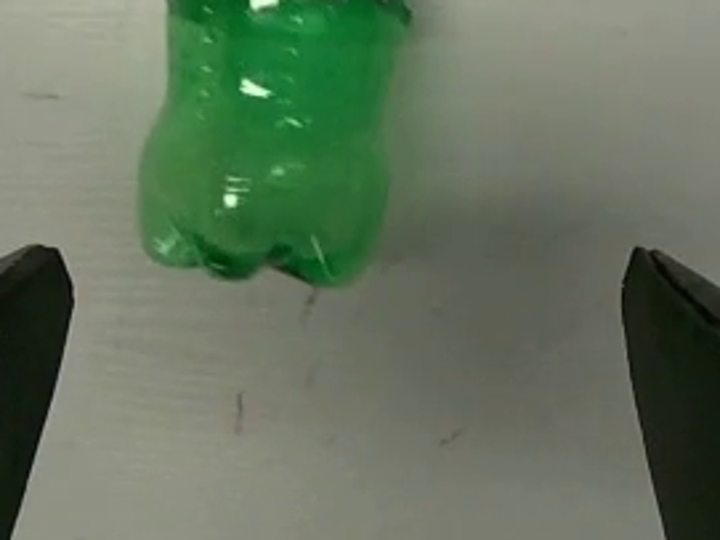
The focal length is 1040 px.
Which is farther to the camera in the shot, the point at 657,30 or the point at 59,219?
the point at 59,219

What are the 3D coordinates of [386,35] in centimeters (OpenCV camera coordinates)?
(0.6, -5.6, 24.5)

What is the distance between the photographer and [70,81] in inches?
11.65

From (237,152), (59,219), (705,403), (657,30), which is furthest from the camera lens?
(59,219)

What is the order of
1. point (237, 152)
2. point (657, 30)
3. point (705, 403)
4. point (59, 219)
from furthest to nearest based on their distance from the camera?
point (59, 219) > point (657, 30) > point (237, 152) > point (705, 403)

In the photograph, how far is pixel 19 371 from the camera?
134 mm

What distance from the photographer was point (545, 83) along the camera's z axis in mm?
292

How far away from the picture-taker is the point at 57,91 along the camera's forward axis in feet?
0.974

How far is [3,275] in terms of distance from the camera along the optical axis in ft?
0.433

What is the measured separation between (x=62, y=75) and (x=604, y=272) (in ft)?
0.548

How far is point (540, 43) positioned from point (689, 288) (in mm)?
175

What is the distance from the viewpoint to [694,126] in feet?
0.965

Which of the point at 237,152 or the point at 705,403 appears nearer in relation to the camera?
the point at 705,403

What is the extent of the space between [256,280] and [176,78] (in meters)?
0.084

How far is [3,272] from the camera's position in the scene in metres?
0.133

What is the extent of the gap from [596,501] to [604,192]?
9.7 cm

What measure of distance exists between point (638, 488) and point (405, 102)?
0.139m

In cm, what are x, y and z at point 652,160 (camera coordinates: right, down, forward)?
(8.5, -3.2, 29.7)

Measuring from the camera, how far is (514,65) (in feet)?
0.954

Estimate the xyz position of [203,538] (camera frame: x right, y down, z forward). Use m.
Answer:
(-0.048, 0.082, 0.334)

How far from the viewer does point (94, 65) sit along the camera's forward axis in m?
0.294

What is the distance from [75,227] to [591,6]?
16.2cm
